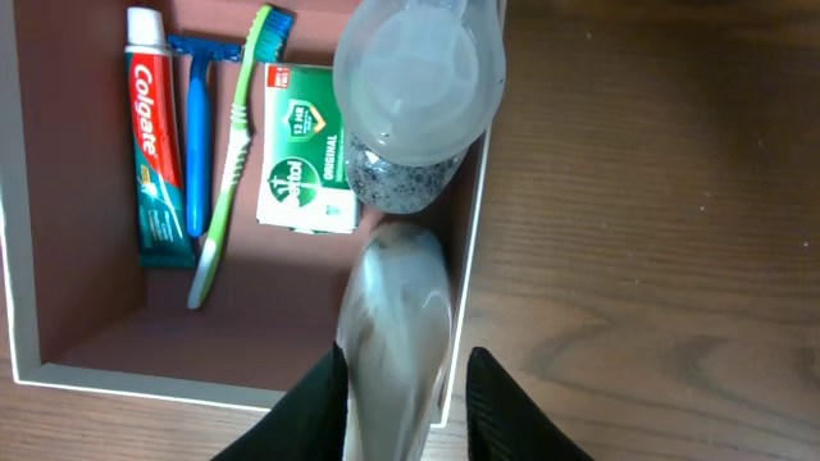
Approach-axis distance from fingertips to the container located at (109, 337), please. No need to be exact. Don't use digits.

Ten centimetres.

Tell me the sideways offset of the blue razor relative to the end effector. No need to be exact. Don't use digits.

Left: eleven centimetres.

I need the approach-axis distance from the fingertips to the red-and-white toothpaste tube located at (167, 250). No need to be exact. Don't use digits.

Fifteen centimetres.

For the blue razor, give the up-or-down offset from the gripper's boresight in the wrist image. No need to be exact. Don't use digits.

Up: seven centimetres.

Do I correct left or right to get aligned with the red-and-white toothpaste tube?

Left.

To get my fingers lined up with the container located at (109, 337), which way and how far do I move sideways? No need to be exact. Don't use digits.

Left: sixteen centimetres.

